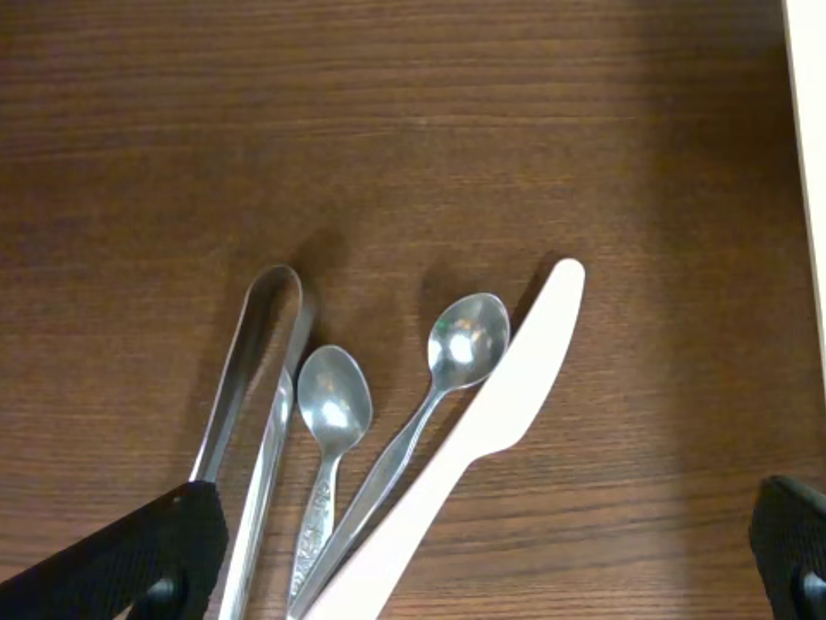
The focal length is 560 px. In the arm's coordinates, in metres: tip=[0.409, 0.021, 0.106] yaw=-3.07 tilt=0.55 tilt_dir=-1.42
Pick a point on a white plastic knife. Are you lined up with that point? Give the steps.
White plastic knife: at (499, 405)
Spot straight below the gripper: (502, 431)
Error right in the picture ≈ -0.001 m
Error up in the picture ≈ 0.010 m
Picture right, in the arm's axes = (cos(yaw), sin(yaw)) = (cos(-3.07), sin(-3.07)) = (-0.997, -0.072)
Picture up, in the arm's axes = (-sin(yaw), cos(yaw)) = (0.072, -0.997)
Move = error right × picture right + error up × picture up = -0.001 × (-0.997, -0.072) + 0.010 × (0.072, -0.997) = (0.002, -0.010) m
New position = tip + move = (0.409, 0.021) + (0.002, -0.010) = (0.411, 0.011) m
Distance to move = √(0.002² + (-0.010)²) = 0.010 m
Lined up (within 0.02 m)? 0.010 < 0.02, so yes
